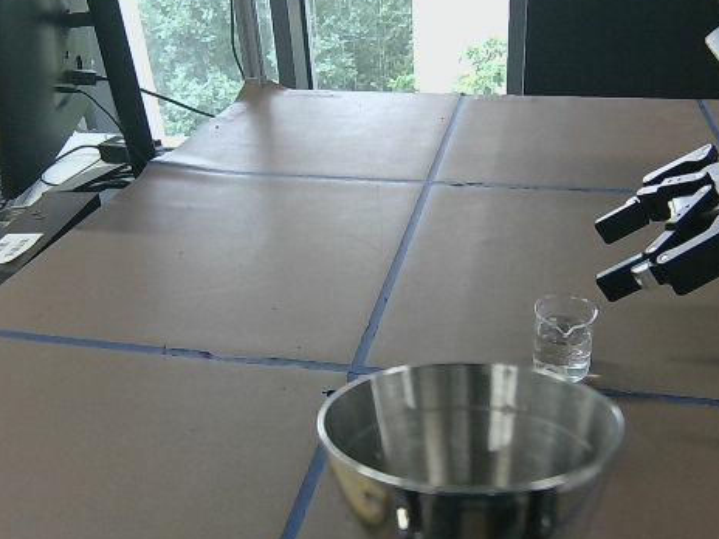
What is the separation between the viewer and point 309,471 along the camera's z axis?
1.688 ft

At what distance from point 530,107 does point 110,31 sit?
25.98 inches

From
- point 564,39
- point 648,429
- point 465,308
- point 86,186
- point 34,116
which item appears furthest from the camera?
point 564,39

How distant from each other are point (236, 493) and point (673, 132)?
0.872 metres

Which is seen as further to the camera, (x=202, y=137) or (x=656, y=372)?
(x=202, y=137)

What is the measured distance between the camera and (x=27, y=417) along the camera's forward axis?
588 millimetres

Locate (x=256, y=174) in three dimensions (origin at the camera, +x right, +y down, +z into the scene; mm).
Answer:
(-141, -131, 1004)

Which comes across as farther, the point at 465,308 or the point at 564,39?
the point at 564,39

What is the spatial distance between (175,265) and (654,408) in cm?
50.5

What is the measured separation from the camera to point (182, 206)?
3.029ft

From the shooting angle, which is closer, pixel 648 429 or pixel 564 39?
pixel 648 429

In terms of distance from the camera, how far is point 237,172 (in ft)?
3.325

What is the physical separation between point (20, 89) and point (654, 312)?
747 millimetres

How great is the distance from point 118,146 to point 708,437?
1065 millimetres

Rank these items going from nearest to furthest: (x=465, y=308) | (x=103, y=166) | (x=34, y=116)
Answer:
(x=465, y=308) < (x=34, y=116) < (x=103, y=166)

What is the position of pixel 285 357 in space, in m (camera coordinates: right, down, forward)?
(-0.064, 0.077, 0.635)

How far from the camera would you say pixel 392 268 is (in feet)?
2.487

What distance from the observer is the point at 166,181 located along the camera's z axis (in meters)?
0.997

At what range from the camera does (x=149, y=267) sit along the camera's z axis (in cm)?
79.2

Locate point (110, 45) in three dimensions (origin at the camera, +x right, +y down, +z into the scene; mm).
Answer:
(-350, -317, 1048)

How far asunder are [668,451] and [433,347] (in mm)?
212

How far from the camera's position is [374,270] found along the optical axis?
0.757 meters

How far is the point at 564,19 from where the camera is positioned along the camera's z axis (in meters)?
1.718
